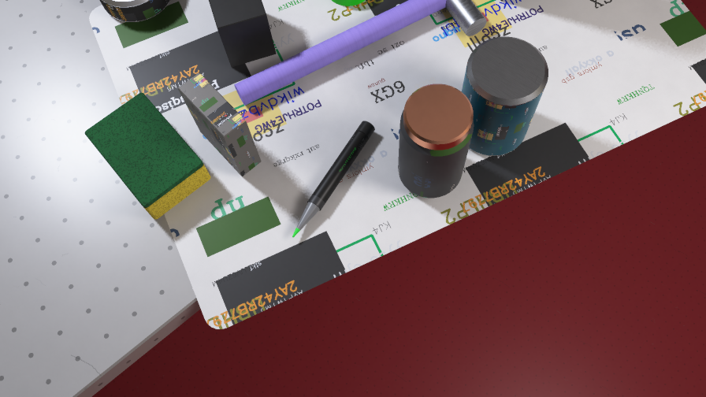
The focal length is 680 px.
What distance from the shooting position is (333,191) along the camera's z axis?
2.273 ft

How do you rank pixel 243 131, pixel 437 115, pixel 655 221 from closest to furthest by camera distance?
pixel 437 115, pixel 243 131, pixel 655 221

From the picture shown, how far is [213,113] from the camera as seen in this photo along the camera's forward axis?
0.64 metres

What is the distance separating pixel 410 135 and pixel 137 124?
0.29 metres

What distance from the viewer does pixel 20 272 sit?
68.1 cm

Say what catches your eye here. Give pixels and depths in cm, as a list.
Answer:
- can [503,92]: 61.1 cm
- box [221,124]: 63.4 cm
- marker [336,173]: 69.0 cm

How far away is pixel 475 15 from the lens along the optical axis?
2.444 feet

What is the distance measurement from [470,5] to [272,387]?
0.84 metres

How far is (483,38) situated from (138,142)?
0.39 m

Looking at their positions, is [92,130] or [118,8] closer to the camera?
[92,130]

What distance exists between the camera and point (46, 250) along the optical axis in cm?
68.9

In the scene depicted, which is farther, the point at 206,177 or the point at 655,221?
the point at 655,221

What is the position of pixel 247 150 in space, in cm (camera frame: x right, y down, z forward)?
(-10.4, -4.7, 67.9)

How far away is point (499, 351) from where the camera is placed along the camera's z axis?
1311mm

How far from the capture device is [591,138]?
2.334 feet

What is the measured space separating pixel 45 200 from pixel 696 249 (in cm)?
121.1

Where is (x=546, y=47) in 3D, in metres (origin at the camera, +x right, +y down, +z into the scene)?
(0.214, -0.167, 0.757)

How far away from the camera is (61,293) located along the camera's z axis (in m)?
0.67
